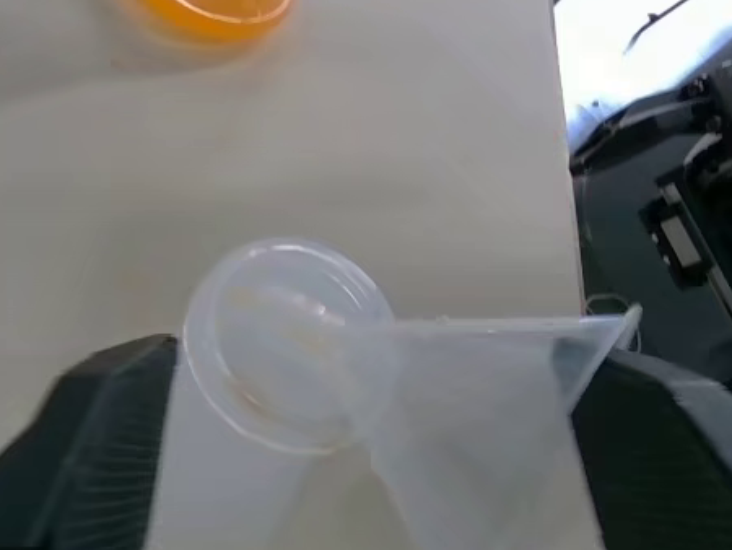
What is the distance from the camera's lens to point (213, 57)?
34.2 centimetres

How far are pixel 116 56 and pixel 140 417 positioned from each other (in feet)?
0.942

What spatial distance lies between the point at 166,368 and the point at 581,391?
0.061m

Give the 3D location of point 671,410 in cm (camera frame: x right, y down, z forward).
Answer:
(3.5, 1.6, 7.5)

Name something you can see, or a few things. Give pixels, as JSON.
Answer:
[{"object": "funnel", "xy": [482, 441]}]

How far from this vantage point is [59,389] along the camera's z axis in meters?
0.073

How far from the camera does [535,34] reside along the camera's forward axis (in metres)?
0.483

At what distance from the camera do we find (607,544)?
3.33 inches

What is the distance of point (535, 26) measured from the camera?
48.7 centimetres

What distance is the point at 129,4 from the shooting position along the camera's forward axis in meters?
0.336

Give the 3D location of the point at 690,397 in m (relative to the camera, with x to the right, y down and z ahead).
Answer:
(0.037, 0.014, 0.075)

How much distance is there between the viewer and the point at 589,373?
0.305 feet

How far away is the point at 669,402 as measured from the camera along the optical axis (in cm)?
7.6
